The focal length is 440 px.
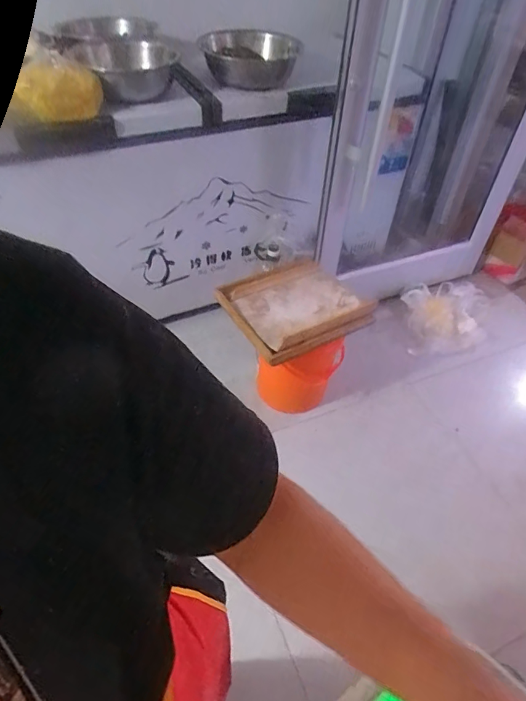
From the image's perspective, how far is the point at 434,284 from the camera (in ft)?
6.287

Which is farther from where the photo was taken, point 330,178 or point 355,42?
point 330,178

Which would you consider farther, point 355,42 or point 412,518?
point 412,518

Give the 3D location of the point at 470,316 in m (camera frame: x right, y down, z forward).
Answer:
(0.838, -0.136, 1.797)

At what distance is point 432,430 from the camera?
1502mm

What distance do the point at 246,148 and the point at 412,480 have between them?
1116 mm

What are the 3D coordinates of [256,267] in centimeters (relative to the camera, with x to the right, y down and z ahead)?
(-2.3, -29.2, 156.9)

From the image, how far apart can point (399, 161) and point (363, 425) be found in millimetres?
954

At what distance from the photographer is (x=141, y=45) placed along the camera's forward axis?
1.100 metres

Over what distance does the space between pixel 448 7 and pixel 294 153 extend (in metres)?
0.546

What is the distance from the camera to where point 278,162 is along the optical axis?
1.363m

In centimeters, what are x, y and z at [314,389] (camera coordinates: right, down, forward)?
(16.2, 12.3, 139.9)

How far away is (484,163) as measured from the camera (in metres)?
2.090

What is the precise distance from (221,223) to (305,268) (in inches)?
12.40

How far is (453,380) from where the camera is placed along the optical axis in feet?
5.326

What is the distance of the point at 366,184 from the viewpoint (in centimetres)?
131.3

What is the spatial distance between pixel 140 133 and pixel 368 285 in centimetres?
111.6

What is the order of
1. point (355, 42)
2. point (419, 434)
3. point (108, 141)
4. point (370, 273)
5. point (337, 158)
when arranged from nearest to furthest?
point (355, 42) < point (108, 141) < point (337, 158) < point (419, 434) < point (370, 273)

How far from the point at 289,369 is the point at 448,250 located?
0.972 metres

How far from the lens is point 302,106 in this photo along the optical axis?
1.313m

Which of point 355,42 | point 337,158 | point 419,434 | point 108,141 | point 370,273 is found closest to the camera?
point 355,42

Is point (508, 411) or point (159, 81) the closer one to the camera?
point (159, 81)

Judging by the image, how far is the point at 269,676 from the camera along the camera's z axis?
1047 mm
